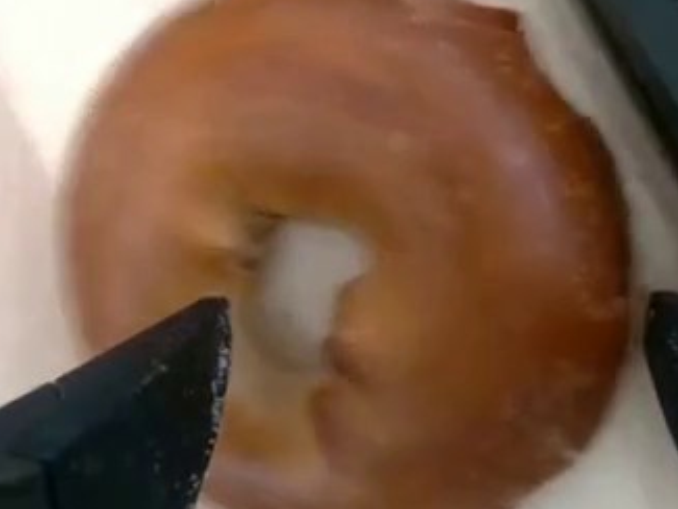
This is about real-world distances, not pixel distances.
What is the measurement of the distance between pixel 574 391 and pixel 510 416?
0.01m

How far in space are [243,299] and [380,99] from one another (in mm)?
41

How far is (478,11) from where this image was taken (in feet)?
0.34

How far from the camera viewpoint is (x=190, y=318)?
3.78 inches

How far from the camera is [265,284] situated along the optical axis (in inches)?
4.65

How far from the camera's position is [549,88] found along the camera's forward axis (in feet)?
0.33

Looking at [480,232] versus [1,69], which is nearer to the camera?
[480,232]

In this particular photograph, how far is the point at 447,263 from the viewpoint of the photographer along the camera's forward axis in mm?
99

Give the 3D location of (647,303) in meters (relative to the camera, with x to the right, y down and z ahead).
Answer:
(0.051, 0.008, 0.109)

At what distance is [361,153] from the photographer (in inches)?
3.95

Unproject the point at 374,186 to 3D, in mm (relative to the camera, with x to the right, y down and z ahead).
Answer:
(5, -10, 101)

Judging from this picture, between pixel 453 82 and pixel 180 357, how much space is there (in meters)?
0.05

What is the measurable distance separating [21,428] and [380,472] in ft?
0.19

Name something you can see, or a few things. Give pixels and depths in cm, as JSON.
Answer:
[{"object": "bagel", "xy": [349, 251], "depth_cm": 11.4}]

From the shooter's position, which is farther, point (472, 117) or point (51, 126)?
point (51, 126)

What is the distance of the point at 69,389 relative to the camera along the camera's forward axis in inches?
2.93

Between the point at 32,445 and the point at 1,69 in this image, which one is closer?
the point at 32,445

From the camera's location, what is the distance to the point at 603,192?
3.89 inches
